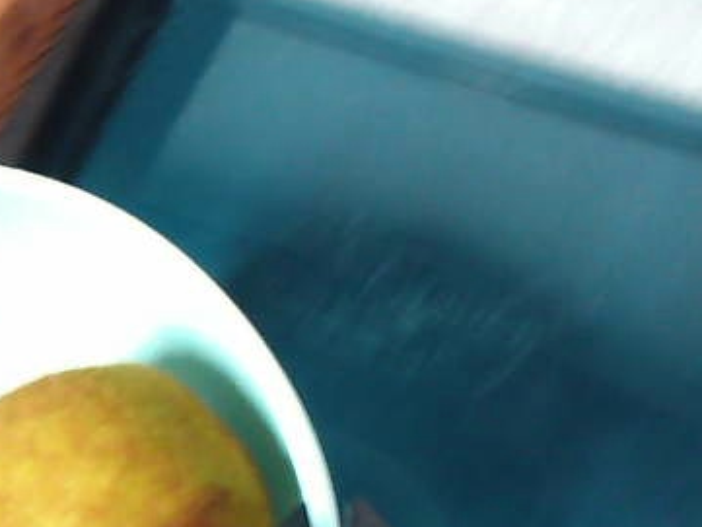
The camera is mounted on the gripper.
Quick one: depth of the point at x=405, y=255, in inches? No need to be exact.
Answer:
10 in
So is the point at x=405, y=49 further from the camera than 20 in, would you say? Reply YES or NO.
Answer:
NO
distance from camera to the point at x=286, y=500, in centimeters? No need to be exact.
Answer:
13 cm
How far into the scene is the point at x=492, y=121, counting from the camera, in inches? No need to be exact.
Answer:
10 in
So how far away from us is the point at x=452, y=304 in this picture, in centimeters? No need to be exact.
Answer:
24 cm
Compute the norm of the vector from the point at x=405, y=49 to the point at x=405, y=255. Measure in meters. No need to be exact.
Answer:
0.07 m
